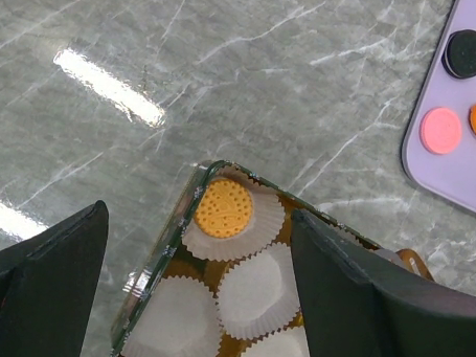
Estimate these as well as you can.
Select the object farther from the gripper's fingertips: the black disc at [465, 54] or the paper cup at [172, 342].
black disc
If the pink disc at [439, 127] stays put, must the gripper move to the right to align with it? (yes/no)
Yes.
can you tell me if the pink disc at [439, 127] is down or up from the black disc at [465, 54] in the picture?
down
